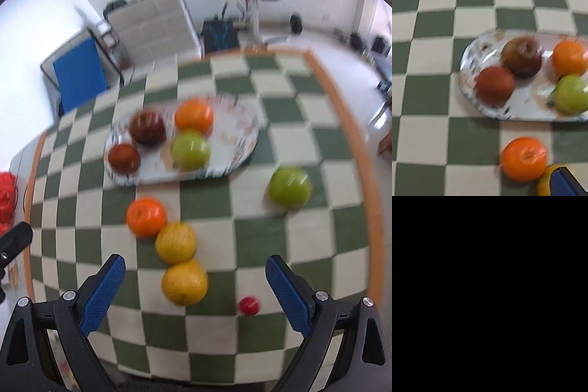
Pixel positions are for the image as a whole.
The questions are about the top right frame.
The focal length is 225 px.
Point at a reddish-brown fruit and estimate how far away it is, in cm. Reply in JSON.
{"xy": [495, 85], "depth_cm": 29.6}
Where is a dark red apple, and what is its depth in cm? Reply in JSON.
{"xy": [523, 56], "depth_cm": 30.2}
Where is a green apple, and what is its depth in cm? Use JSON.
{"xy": [572, 95], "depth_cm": 28.5}
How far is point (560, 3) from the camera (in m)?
0.405
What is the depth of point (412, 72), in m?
0.385
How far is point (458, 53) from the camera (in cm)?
38.7
